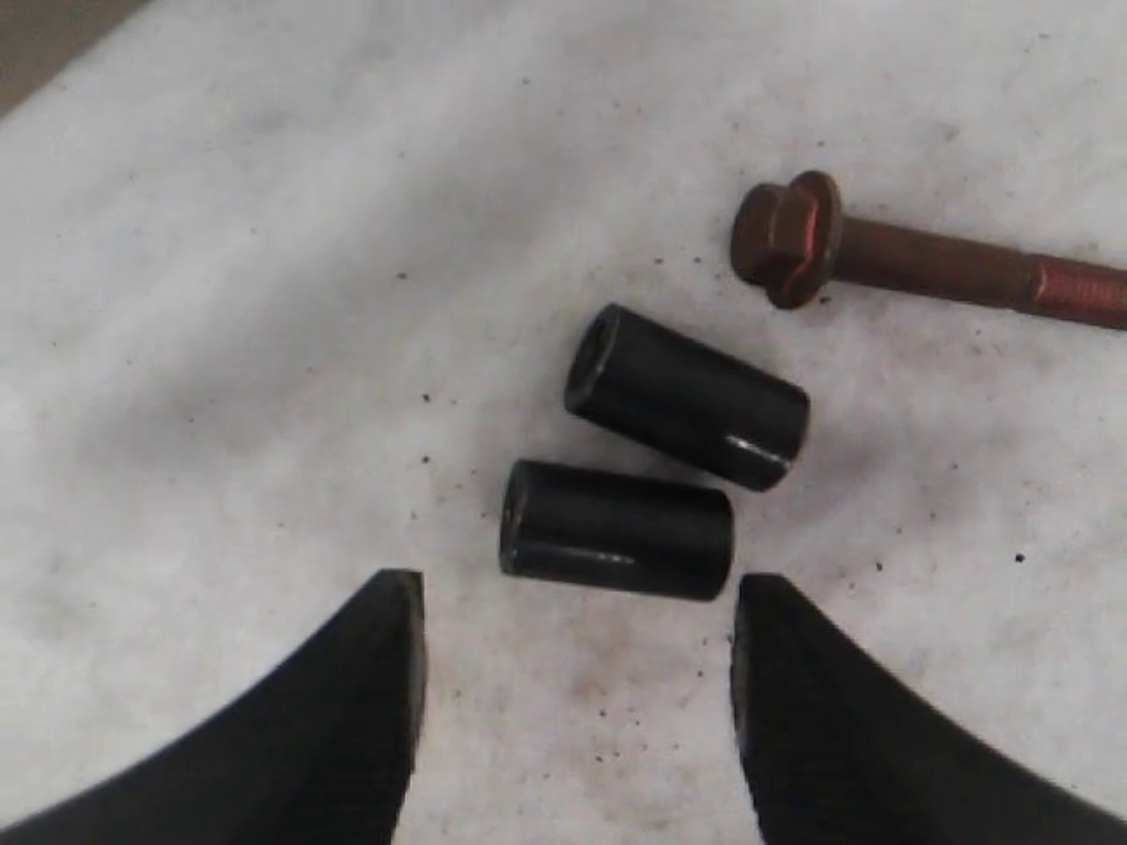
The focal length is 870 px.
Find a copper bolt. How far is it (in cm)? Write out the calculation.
Pixel: (916, 261)
Edges: (730, 236), (1052, 256)
Apparent span = sqrt((1052 - 730)**2 + (256 - 236)**2) = 323 px
Physical span ~ 5.2 cm
Depth = focal length * physical span / apparent span = 870 * 5.2 / 323 = 14.0 cm
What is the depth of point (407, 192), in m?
0.128
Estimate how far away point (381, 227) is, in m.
0.129
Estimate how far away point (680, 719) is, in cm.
15.3
